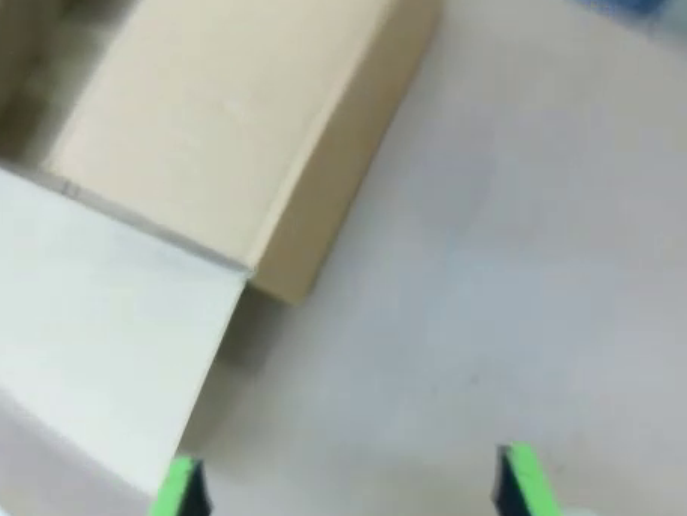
(1) How distant is the spot at (540, 497) from the box at (169, 131)?
[A] 418 millimetres
[B] 232 millimetres
Solution: [B] 232 millimetres
(2) Judging from the image, how far is the spot at (293, 232) from the spot at (214, 501)?
[A] 102 millimetres
[B] 202 millimetres
Solution: [B] 202 millimetres
(3) Determine the distance from the spot at (262, 86) to the spot at (238, 146).
[A] 8 millimetres
[B] 34 millimetres
[C] 16 millimetres
Solution: [B] 34 millimetres
(4) Any idea how far the spot at (265, 489) is from the spot at (466, 128)?
[A] 282 millimetres
[B] 402 millimetres
Solution: [A] 282 millimetres
(5) The spot at (265, 489) or the box at (169, 131): which one is farther away from the camera?
[A] the box at (169, 131)
[B] the spot at (265, 489)
Solution: [B] the spot at (265, 489)
